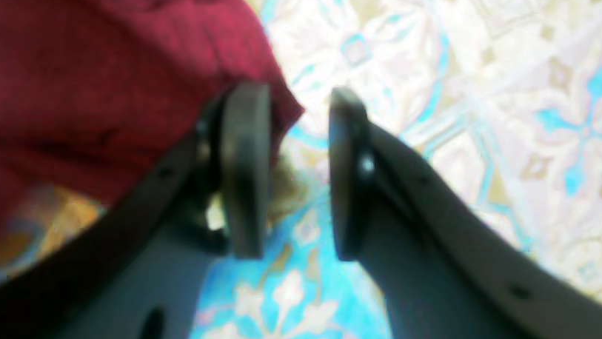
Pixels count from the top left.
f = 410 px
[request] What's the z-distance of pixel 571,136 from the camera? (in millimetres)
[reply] Pixel 571,136 sits about 197mm away.
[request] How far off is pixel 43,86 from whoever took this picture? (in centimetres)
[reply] Its depth is about 13.2cm.
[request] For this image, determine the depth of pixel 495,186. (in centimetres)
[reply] I'd say 19.0cm.
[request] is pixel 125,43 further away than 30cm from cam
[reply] no
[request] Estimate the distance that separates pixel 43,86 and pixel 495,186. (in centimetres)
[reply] Roughly 18.9cm in a straight line.
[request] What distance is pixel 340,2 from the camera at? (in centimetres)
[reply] Around 16.7cm.
